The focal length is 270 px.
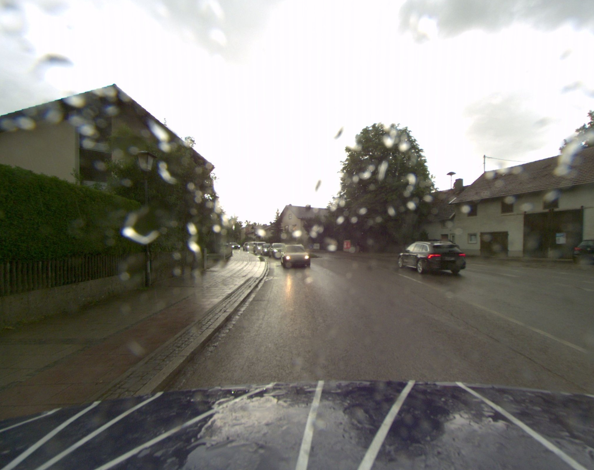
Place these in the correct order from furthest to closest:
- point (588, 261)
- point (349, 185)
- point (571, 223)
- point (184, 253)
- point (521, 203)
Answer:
point (349, 185)
point (521, 203)
point (571, 223)
point (588, 261)
point (184, 253)

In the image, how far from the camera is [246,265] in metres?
19.4

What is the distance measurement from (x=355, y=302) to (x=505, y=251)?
22.0 metres

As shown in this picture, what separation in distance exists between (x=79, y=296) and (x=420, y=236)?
91.6 ft

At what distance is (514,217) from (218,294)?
80.6ft

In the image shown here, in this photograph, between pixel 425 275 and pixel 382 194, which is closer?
pixel 425 275

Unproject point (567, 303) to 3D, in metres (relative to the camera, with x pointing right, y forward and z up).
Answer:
(6.85, 6.08, -1.72)

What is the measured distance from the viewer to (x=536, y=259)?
1927 cm

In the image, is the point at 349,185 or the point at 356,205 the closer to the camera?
the point at 356,205

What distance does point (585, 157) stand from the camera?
19886 mm

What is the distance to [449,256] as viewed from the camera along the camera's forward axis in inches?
379

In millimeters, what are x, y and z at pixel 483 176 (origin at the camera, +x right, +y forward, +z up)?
(20537, 27896, 6424)

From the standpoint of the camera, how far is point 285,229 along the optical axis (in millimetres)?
66993

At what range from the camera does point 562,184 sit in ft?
59.1

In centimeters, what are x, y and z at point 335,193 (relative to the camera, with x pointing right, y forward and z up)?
(522, 3477, 538)

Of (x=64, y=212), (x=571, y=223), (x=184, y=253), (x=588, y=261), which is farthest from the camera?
(x=571, y=223)

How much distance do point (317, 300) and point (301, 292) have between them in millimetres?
1409

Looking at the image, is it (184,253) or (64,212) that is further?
(184,253)

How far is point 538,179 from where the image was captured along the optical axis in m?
20.7

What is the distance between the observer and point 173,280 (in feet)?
35.4

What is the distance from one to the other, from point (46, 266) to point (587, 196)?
90.5 ft

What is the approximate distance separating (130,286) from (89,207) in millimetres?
2542

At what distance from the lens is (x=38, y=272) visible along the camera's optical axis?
17.7ft
